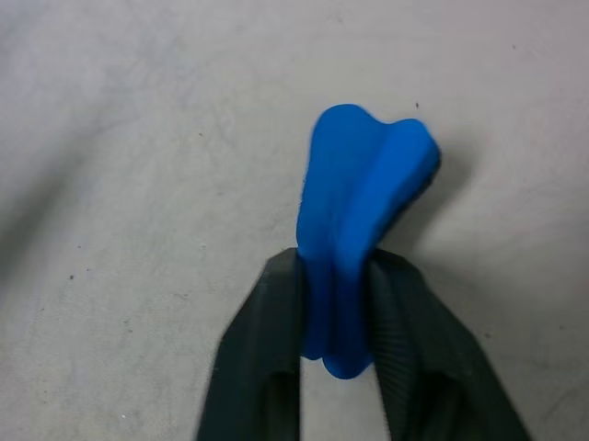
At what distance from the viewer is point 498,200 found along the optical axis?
10.1 centimetres

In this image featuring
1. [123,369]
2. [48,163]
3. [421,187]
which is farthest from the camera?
[48,163]

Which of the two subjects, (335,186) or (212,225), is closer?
(335,186)

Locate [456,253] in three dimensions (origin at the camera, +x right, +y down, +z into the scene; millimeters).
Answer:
(46, 9, 100)

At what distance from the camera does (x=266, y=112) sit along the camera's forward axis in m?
0.135

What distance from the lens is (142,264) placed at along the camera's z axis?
132mm

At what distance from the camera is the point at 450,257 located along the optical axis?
0.100 metres

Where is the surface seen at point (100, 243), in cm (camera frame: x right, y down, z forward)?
(-7.2, 0.9, 13.7)

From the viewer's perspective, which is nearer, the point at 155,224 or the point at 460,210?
the point at 460,210

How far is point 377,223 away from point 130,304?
9.4cm

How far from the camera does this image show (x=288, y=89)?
0.441 ft

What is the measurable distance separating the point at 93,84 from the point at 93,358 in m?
0.111

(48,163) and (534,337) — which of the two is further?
(48,163)

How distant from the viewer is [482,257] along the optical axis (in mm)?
99

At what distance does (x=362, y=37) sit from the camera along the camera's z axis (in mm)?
130

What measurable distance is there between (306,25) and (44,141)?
0.389 ft

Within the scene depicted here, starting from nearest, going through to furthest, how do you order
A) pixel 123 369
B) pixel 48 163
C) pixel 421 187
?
pixel 421 187 → pixel 123 369 → pixel 48 163

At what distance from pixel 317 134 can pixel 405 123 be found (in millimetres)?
22

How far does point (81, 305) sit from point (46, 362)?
24 millimetres

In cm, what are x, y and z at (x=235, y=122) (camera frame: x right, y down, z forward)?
(-2.1, -3.7, 13.6)

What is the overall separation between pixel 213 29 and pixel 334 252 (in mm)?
111

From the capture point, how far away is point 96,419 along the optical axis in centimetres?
12.4

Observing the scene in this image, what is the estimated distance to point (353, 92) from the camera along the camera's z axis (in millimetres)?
127
